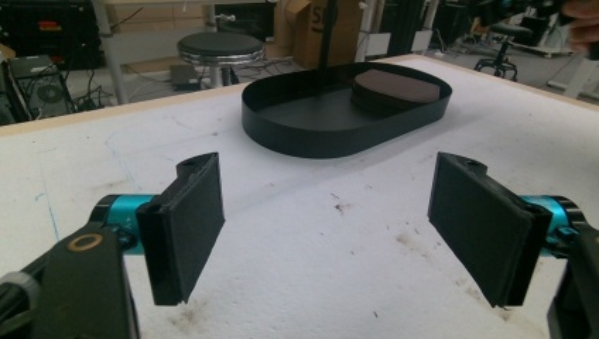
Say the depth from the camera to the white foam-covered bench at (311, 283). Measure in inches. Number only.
7.1
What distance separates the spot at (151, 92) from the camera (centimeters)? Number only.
198.1
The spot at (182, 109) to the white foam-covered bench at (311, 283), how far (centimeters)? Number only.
26.7
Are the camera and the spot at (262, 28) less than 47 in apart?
no
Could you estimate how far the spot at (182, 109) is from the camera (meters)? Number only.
0.358
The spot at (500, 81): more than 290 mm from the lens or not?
yes
